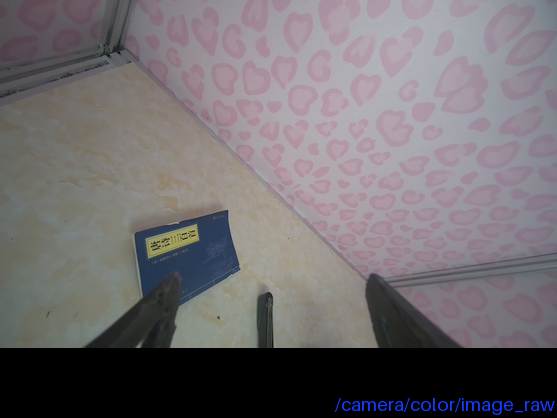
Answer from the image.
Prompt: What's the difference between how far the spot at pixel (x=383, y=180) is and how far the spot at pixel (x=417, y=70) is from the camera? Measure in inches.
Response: 6.5 inches

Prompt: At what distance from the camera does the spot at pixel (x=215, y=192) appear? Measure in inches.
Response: 19.0 inches

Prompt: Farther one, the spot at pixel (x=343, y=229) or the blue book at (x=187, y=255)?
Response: the spot at pixel (x=343, y=229)

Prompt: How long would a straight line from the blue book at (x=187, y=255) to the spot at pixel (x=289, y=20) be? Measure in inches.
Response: 18.6 inches

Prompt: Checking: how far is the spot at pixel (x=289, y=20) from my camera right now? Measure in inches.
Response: 15.4 inches

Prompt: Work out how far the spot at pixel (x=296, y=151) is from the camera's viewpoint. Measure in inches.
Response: 22.4 inches

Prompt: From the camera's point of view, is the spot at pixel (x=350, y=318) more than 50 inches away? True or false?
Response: false

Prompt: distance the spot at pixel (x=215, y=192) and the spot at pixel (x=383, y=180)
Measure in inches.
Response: 18.5 inches

